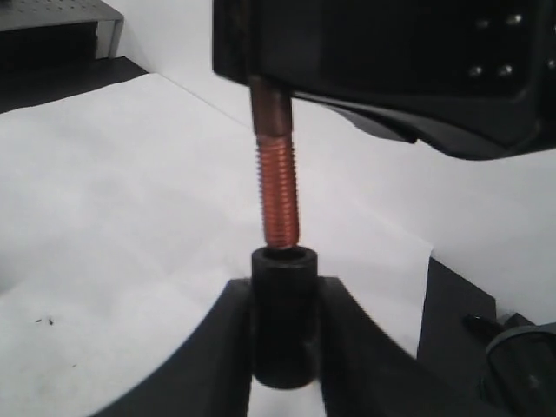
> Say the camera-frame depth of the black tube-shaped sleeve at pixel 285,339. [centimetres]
10.6
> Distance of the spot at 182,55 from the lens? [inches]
29.1
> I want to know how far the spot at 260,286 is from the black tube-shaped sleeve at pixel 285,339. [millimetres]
14
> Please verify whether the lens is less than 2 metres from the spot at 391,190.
Yes.
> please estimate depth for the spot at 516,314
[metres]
0.687
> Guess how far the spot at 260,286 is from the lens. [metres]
0.108
